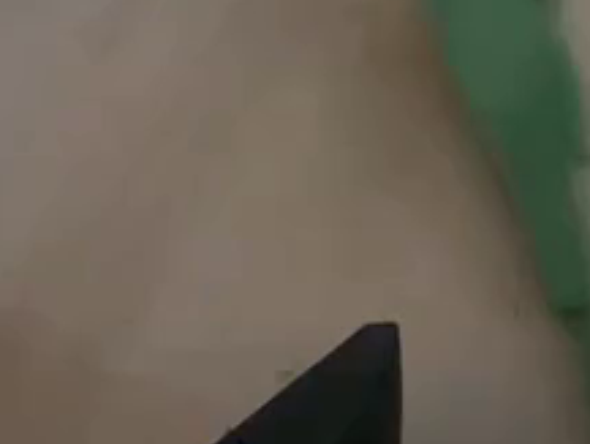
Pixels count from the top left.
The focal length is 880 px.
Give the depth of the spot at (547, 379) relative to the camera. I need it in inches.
4.7 in from the camera.

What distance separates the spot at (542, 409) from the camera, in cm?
I'd estimate 11.8 cm.

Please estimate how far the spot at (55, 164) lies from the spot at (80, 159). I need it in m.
Roughly 0.004 m.

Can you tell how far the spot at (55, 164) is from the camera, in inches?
Close to 5.5 in.

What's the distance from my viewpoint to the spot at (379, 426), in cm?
Roughly 8.6 cm.

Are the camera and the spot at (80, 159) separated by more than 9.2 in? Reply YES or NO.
NO

